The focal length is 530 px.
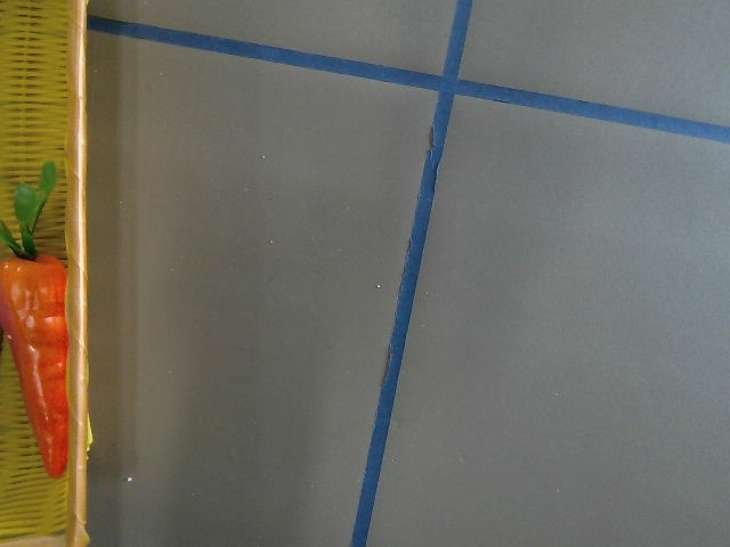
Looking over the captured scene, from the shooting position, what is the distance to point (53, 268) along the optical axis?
0.32 m

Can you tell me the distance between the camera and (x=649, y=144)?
1.127ft

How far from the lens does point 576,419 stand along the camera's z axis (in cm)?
34.5

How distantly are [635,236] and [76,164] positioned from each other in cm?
34.6

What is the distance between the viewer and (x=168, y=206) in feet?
1.15

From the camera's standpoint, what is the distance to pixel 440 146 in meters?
0.35

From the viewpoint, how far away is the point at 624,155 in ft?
1.13

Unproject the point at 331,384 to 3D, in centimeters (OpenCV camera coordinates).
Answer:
(-2.3, 7.5, 35.1)

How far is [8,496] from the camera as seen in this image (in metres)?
0.33

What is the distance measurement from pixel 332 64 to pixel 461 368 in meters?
0.22

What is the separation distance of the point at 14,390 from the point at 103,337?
0.216 feet

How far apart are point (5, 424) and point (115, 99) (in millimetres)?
227

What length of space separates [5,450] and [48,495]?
0.05 metres

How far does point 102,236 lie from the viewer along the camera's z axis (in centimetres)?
35.1

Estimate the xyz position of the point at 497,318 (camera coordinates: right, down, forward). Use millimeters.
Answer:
(87, 31, 347)

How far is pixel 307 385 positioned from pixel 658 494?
24.1 cm

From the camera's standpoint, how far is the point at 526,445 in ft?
1.14

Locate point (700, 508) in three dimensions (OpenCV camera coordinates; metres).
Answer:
(0.218, 0.155, 0.342)
